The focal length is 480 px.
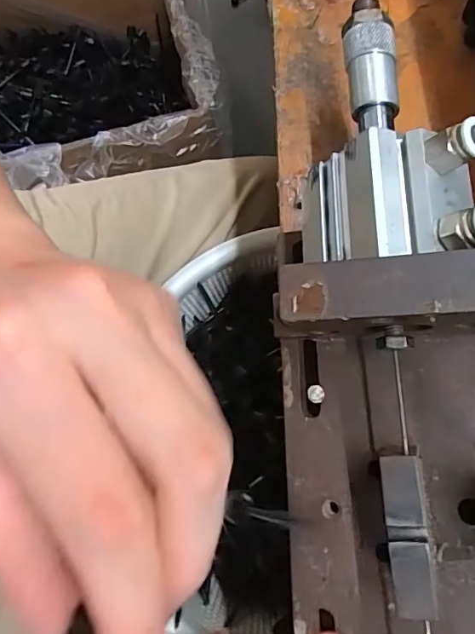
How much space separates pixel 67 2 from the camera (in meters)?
0.670

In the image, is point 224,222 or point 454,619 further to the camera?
point 224,222

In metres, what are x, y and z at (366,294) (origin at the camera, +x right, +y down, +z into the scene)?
(0.043, -0.008, 0.156)

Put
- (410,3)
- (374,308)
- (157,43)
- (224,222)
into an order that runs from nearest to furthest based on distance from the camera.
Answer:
1. (374,308)
2. (410,3)
3. (224,222)
4. (157,43)

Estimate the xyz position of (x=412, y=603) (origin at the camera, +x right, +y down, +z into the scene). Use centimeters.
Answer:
(6.0, 9.3, 17.8)

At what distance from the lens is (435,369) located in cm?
21.0

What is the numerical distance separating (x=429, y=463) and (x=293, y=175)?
15.9 centimetres

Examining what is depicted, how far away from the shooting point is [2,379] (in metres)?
0.105

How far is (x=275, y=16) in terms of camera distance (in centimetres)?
28.0

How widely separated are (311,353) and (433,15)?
0.229 meters

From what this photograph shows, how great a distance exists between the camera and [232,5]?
1.056 metres

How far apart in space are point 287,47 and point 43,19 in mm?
592

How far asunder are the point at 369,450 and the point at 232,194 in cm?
29.7

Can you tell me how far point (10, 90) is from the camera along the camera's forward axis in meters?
0.675

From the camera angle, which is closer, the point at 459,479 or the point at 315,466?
the point at 459,479

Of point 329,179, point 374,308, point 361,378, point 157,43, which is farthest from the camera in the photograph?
point 157,43

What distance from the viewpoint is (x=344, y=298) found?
158mm

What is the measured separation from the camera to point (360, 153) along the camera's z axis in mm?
173

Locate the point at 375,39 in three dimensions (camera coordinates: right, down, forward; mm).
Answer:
(62, -124, 195)

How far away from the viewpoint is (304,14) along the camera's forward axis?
0.919ft

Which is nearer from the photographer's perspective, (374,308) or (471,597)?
(374,308)

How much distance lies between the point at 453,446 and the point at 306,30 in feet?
0.817

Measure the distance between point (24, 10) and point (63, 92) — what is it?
12.9cm
